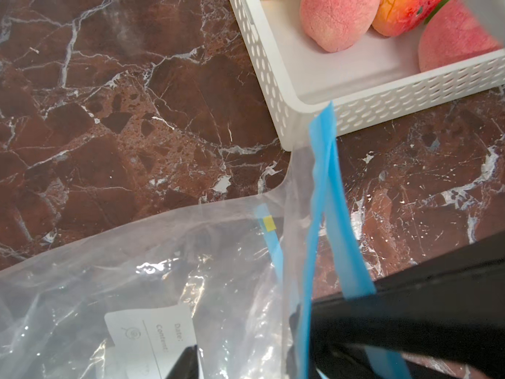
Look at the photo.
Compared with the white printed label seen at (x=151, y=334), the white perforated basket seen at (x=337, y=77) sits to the right in the photo.
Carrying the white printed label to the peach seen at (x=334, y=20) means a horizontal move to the right in the frame.
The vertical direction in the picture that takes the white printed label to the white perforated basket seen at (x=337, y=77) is up.
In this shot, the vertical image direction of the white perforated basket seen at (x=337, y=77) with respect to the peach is down.
